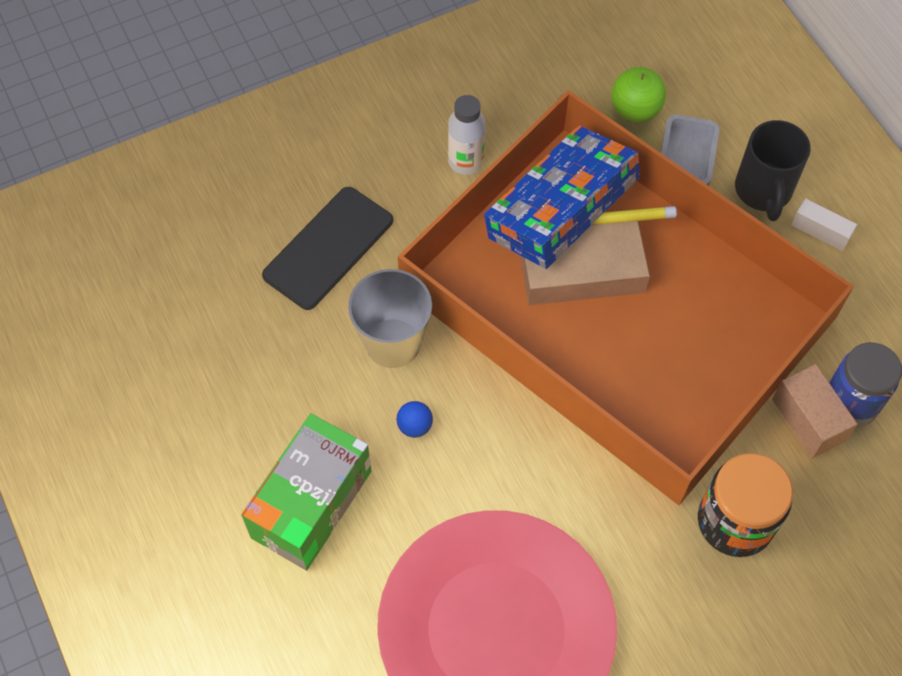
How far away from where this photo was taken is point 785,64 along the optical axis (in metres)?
1.71

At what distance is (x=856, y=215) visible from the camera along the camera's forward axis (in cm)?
160.8

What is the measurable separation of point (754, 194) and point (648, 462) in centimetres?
37.4

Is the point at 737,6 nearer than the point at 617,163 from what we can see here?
No

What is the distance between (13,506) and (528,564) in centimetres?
54.9

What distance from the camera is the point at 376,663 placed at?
4.490ft

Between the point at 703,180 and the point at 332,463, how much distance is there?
568mm

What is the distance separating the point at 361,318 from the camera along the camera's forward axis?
1.49 meters

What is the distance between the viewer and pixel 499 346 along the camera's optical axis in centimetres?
147.6

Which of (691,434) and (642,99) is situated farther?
(642,99)

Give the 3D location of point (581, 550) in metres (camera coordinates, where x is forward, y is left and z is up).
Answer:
(1.399, -0.134, -0.220)

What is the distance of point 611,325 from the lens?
1.54 meters

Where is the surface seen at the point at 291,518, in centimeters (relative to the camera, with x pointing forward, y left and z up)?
(135.4, 15.9, -18.0)

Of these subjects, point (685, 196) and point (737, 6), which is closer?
point (685, 196)

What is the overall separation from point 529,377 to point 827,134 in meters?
0.51

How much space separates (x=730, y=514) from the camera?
133.7 cm

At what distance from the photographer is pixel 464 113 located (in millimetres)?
1539
